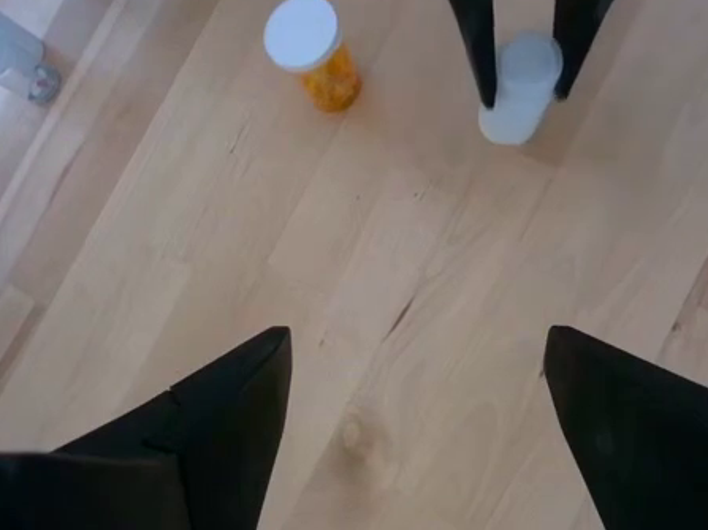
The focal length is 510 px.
Q1. Moving right, would the gripper be retreating from the white bottle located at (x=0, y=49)? Format: JSON
A1. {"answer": true}

Q2. In this image, which way should the gripper move vertically to get farther from the white bottle? Answer up or down. Format: JSON
A2. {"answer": "down"}

Q3. hey, is the gripper to the right of the white cap located at (x=303, y=38) right now? Format: JSON
A3. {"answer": true}

Q4. Which vertical direction in the image leads the gripper away from the white cap located at (x=303, y=38)? Format: JSON
A4. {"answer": "down"}

